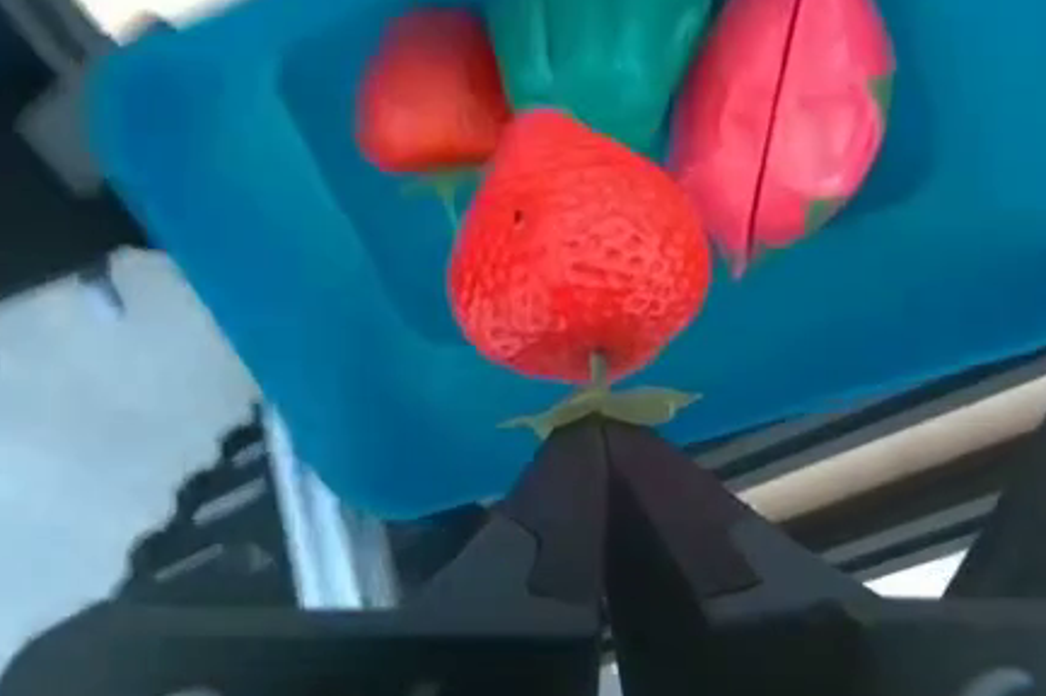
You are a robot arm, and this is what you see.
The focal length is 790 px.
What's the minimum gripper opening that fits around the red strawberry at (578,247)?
Approximately 3.6 cm.
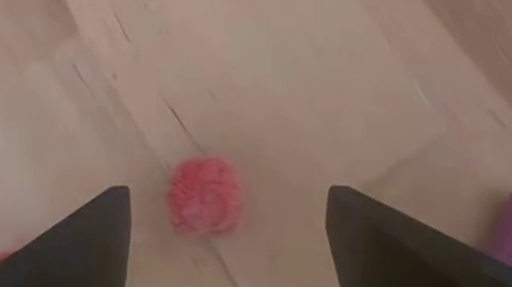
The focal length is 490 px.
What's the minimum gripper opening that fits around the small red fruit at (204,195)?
Approximately 2.6 cm.
